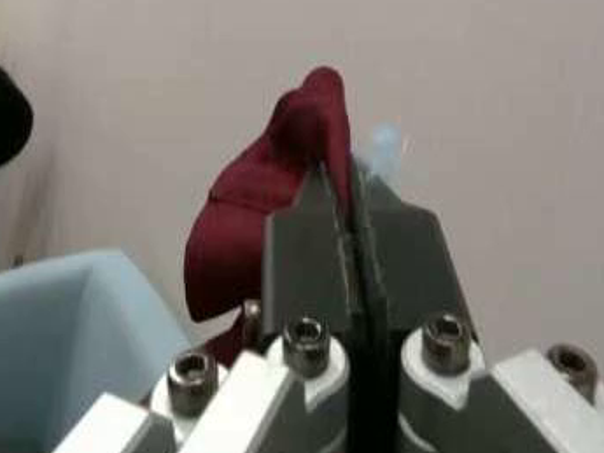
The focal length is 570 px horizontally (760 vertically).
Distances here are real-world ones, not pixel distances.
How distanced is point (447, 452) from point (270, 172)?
77 millimetres

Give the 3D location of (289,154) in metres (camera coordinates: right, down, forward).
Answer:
(-0.003, -0.014, 0.146)

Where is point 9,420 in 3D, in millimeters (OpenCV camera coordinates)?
(-652, 324, 1244)

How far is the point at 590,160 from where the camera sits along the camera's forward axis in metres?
0.60

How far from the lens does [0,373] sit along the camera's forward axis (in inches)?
48.05

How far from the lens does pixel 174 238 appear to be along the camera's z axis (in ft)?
4.26

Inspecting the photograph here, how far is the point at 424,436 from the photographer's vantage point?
0.09 m

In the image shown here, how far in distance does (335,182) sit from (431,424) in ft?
0.18

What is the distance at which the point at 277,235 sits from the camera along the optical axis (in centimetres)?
11.4

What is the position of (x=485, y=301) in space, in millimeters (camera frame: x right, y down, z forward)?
(217, 66, 680)

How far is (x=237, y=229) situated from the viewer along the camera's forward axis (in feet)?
0.48

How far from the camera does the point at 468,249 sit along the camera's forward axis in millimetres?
705

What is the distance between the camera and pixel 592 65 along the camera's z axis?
604 mm

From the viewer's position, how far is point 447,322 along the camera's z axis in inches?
3.66
